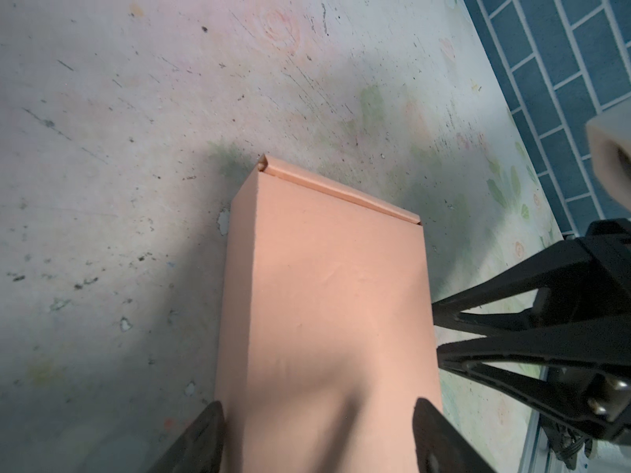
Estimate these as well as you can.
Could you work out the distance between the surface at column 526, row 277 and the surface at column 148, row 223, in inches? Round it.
7 in
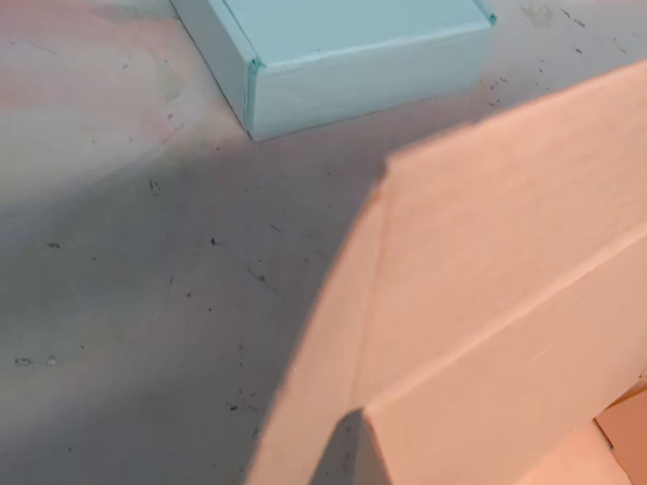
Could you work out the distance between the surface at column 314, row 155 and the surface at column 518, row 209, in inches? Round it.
9 in
